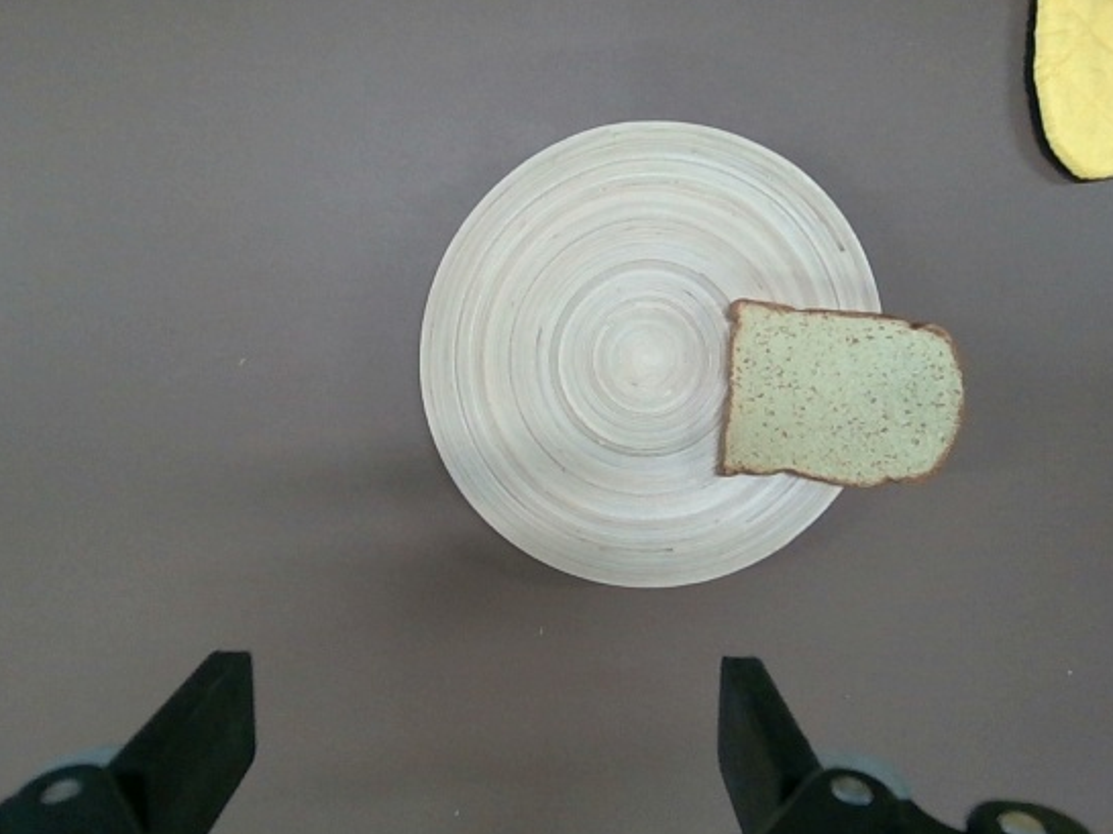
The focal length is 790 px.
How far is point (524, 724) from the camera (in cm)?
56.7
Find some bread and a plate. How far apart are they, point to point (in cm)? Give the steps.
Bread: pixel (844, 398), depth ≈ 49.4 cm
Plate: pixel (586, 286), depth ≈ 52.4 cm
Gap in the image plane ≈ 17.7 cm
Depth gap = 52.4 - 49.4 = 3.0 cm
Straight-line distance = √(gap in the image plane² + depth gap²) = √(17.7² + 3.0²) = 18.0 cm
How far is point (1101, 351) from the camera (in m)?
0.546
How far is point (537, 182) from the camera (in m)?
0.496
